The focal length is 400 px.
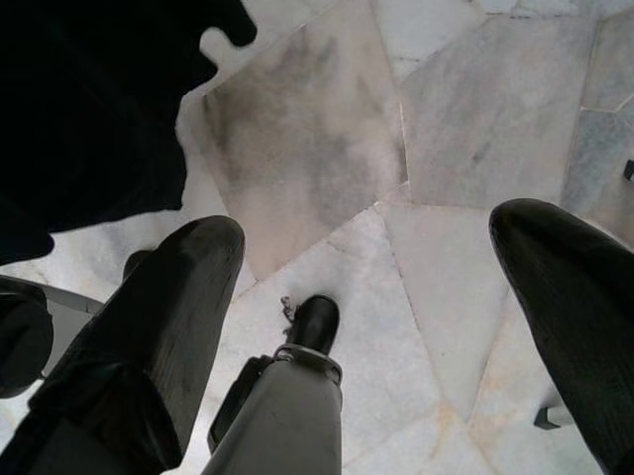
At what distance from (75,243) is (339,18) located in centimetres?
56.0

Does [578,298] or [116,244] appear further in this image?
[116,244]

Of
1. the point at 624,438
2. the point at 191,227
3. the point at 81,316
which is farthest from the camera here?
the point at 81,316

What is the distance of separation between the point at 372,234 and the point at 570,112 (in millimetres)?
352

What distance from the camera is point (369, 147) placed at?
621 mm

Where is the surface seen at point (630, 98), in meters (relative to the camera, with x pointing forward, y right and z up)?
(0.599, 0.473, 0.198)

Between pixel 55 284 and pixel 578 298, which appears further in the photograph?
pixel 55 284

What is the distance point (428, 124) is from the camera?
2.021ft

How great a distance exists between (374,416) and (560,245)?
24.57 inches

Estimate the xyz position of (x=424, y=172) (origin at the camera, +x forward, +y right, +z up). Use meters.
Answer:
(0.616, 0.166, 0.089)

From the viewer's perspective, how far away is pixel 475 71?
61.3 centimetres

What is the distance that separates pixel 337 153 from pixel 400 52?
185 mm

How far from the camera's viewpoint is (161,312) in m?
0.062

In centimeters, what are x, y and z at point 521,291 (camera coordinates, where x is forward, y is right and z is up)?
(9.3, 4.8, -1.4)

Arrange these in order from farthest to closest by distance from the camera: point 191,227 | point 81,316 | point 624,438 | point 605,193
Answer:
point 605,193 → point 81,316 → point 191,227 → point 624,438

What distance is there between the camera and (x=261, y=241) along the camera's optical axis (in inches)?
24.87

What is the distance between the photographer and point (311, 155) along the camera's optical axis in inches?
24.69

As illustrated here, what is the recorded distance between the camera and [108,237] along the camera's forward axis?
647 mm

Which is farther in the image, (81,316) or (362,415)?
(362,415)

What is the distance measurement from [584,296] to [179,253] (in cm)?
7.2

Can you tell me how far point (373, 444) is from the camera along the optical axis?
62.8cm

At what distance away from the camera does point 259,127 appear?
0.633 meters

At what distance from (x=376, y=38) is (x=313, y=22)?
104 mm
